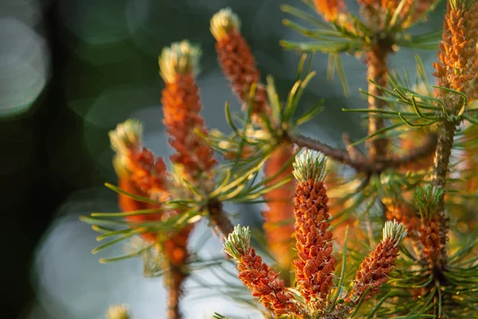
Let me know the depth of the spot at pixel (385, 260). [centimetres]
Estimated at 19.3cm.
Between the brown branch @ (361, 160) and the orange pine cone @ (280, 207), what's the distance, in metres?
roughly 0.042m
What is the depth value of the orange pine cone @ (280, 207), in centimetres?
That's 29.2cm.
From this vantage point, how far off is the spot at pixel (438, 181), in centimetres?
Around 21.6cm.
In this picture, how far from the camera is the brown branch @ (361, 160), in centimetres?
I'd say 26.2cm.
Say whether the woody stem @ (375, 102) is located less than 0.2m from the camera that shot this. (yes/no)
No.
